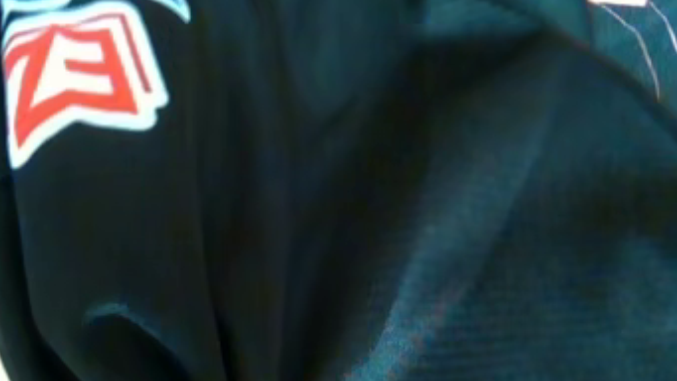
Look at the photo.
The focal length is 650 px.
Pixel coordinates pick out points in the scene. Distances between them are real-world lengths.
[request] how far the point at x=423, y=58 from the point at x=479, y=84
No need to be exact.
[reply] Roughly 2 cm.
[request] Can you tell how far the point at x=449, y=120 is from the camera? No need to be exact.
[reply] Roughly 20 cm.
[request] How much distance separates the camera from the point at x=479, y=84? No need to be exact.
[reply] Roughly 21 cm.
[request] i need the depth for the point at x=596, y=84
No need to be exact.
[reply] Roughly 22 cm.
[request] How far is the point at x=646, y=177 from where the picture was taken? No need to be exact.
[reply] Roughly 23 cm.
